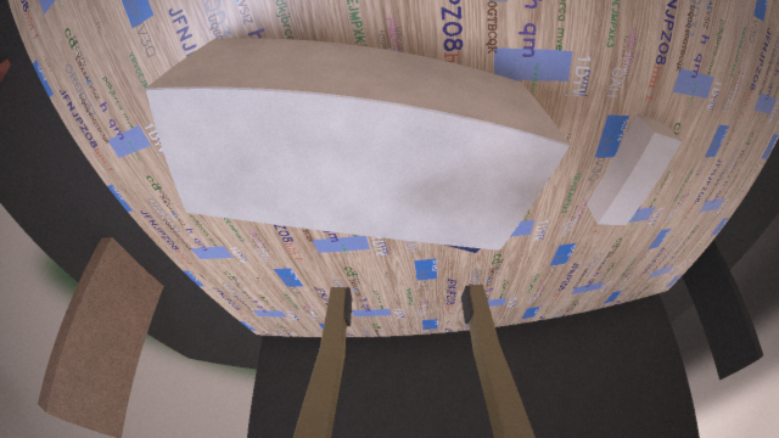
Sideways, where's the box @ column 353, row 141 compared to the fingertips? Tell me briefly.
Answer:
Looks like 2.5cm to the left.
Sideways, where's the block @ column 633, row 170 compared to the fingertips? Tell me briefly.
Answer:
Looks like 21.6cm to the right.
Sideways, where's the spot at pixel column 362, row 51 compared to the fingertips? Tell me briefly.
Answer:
Looks like 2.3cm to the left.
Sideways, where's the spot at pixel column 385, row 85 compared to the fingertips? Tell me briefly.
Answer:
Looks like 0.9cm to the left.
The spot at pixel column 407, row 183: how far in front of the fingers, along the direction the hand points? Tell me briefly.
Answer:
5.9cm.
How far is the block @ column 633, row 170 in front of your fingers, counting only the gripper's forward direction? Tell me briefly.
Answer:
Around 10.9cm to go.
